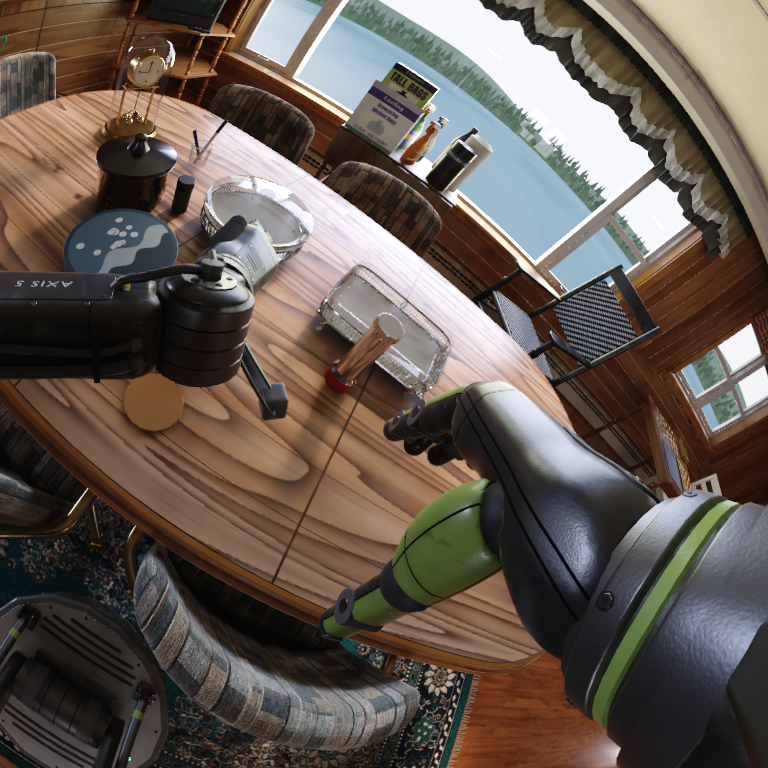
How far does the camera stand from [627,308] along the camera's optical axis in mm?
2293

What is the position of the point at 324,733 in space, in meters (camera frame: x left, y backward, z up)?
(0.070, -0.286, -0.411)

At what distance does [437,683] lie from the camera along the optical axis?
1.138 metres

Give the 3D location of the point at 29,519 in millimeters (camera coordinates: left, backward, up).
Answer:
(501, -316, -192)

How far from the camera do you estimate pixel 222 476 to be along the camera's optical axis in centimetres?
45.4

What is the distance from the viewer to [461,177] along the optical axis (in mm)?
1658

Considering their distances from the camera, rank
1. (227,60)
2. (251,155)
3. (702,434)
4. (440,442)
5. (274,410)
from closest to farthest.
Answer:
(440,442), (274,410), (251,155), (227,60), (702,434)

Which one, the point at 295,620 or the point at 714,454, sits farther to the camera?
the point at 714,454

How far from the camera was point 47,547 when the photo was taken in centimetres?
67.2

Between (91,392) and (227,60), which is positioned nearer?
(91,392)

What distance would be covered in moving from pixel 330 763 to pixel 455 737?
588 mm

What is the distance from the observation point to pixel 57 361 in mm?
146

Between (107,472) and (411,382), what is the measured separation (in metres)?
0.531

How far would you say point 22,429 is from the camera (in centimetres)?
46.4

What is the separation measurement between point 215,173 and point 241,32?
2.311 metres

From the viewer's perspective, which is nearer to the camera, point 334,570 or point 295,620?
point 334,570

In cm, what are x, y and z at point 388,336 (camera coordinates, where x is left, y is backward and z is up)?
(-0.6, -52.1, 6.8)

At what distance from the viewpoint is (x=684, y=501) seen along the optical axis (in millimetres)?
54

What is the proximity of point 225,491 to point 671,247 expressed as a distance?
2935 mm

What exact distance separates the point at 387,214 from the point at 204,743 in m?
1.882

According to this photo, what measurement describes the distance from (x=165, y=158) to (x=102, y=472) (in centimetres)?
55.4

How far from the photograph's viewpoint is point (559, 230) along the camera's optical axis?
12156mm

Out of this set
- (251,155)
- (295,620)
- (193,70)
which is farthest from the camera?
(193,70)
